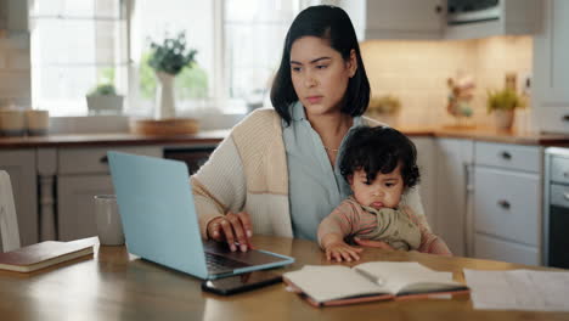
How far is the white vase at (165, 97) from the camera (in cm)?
472.7
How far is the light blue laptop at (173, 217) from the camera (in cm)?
159.2
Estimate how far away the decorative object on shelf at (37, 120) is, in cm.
433.6
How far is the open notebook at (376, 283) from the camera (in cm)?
141.3
